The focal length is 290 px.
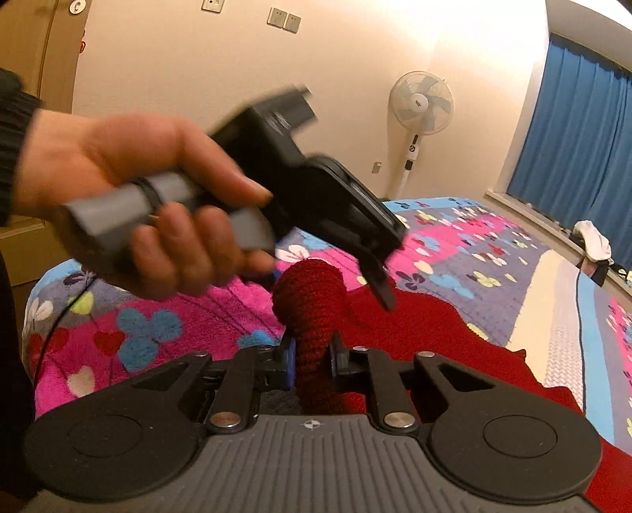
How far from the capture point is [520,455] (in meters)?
0.038

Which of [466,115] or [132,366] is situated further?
[466,115]

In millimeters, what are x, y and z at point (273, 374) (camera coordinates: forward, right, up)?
(90, -13, -35)

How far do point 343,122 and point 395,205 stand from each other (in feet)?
3.434

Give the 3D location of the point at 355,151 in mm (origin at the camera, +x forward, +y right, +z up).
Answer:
(1837, 277, 743)

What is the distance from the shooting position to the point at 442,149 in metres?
1.881

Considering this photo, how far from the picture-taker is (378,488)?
0.038 m

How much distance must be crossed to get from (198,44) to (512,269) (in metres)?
1.360

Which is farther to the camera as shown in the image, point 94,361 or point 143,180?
point 94,361

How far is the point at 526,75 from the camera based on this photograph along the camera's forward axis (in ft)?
4.286

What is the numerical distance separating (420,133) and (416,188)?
0.461m

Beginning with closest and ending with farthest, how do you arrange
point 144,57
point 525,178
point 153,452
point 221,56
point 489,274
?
point 153,452
point 489,274
point 144,57
point 221,56
point 525,178

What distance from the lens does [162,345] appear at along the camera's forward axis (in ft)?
0.776

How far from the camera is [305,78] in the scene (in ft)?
4.191

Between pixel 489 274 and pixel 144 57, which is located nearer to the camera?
pixel 489 274

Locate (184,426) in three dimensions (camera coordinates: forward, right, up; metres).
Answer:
(0.051, -0.027, -0.034)

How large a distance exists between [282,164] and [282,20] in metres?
1.335

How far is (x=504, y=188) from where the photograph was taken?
203.5 centimetres

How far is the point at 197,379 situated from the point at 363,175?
2.094 m

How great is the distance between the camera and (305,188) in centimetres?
18.4

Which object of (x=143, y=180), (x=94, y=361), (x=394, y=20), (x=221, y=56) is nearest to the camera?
(x=143, y=180)

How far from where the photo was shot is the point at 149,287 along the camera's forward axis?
0.430 ft

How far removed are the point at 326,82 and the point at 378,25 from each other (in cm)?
55.6
